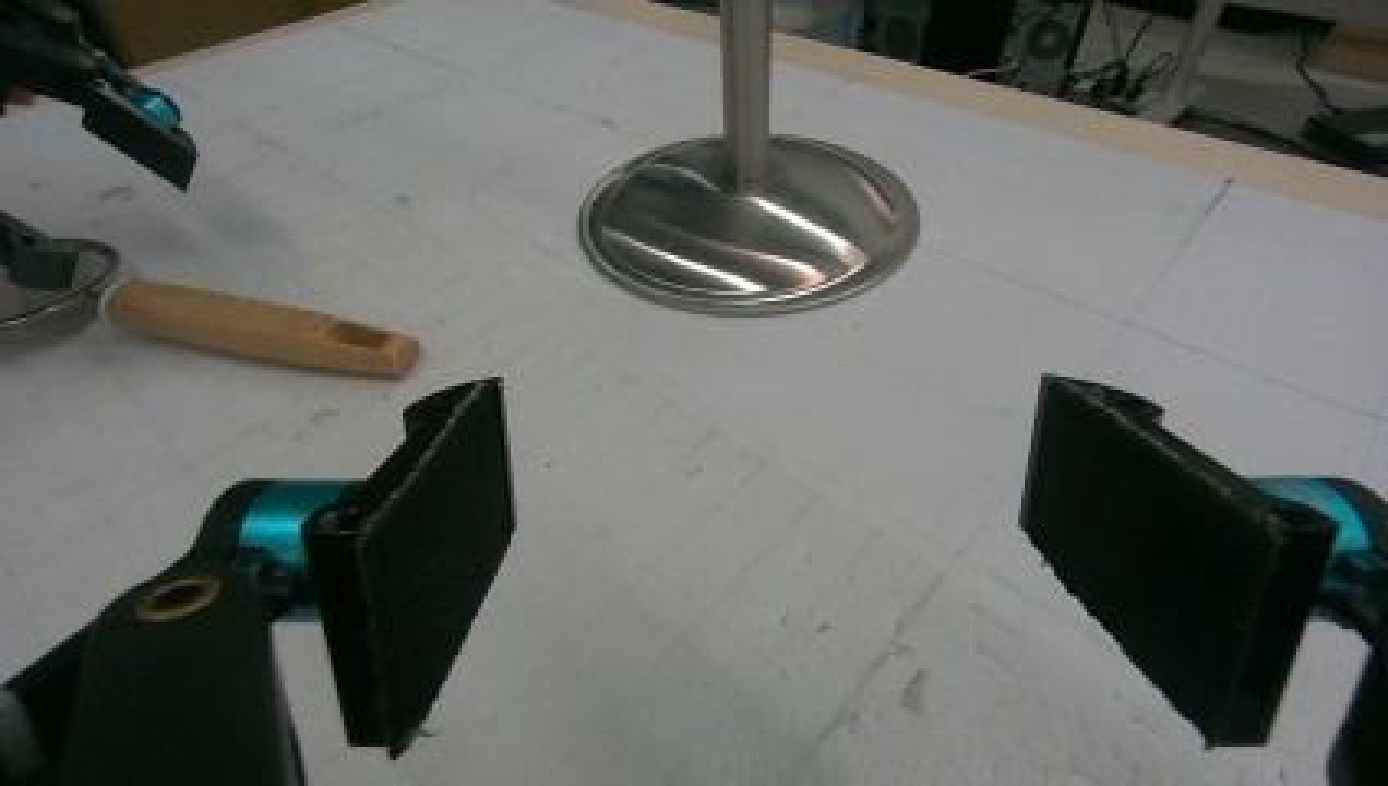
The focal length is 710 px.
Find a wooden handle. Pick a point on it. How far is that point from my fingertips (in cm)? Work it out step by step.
Where the fingertips would meet: at (749, 434), depth ≈ 11.2 cm
Wooden handle: at (214, 319), depth ≈ 25.3 cm
Ahead = object depth - fingertip depth = 25.3 - 11.2 = 14.1 cm
Right of the fingertips ≈ -18.0 cm
Down from the fingertips ≈ -3.3 cm
Distance = sqrt(ahead^2 + right^2 + down^2) = sqrt(14.1^2 + (-18.0)^2 + (-3.3)^2) = 23.1 cm
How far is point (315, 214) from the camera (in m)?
0.337
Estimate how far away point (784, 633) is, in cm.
17.4
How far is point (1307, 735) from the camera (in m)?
0.151
